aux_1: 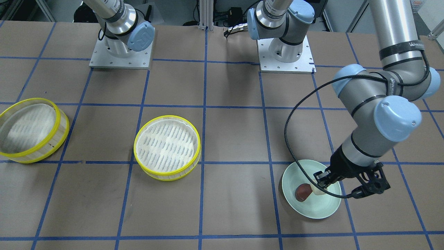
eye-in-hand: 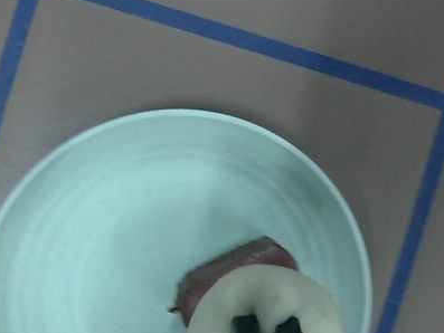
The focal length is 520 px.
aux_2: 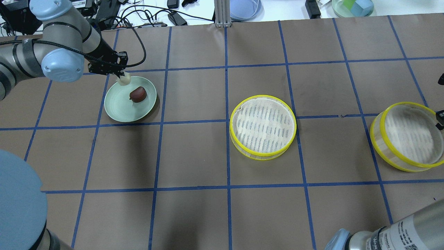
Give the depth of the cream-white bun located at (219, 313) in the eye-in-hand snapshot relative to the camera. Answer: 17.5 cm
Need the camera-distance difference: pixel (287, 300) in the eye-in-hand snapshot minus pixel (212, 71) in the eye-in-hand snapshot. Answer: -11.0 cm
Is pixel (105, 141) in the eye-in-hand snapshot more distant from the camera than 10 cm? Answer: Yes
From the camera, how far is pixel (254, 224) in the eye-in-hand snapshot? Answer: 28.3 cm
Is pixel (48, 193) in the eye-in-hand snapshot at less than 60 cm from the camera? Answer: Yes
